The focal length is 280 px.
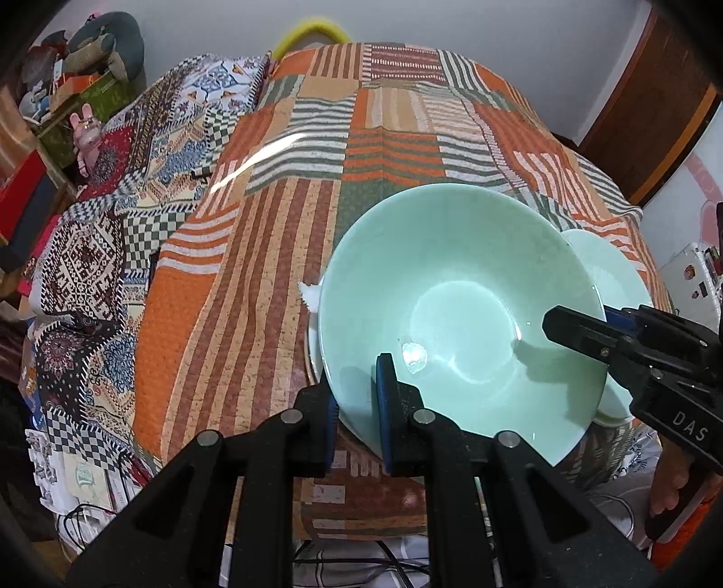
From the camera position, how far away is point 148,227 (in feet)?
1.16

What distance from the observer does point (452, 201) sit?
0.455ft

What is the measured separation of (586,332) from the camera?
0.10 meters

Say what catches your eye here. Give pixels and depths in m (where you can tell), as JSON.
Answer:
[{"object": "mint-green bowl", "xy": [460, 308], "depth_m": 0.157}, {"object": "wooden door", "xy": [654, 113]}, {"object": "striped orange patchwork bedspread", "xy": [361, 149], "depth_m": 0.301}, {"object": "patterned quilt", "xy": [113, 225]}, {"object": "plate", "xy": [609, 271]}]

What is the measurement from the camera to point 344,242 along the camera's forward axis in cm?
11.5

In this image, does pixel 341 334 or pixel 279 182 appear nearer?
pixel 341 334

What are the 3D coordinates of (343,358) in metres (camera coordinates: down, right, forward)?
(0.026, -0.008, 0.107)

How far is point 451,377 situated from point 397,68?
0.70 m

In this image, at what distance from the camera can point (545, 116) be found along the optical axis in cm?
145.8

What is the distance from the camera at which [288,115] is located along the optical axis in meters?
0.41

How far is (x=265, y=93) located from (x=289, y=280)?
0.53 m

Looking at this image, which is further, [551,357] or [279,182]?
[279,182]

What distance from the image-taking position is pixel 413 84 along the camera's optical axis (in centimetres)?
46.4

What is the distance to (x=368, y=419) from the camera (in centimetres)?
9.6

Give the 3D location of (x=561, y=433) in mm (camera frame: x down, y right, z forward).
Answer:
(72, 102, 101)

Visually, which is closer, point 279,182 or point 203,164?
point 279,182

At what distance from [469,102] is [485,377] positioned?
1.669 ft

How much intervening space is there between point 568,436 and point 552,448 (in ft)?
0.04
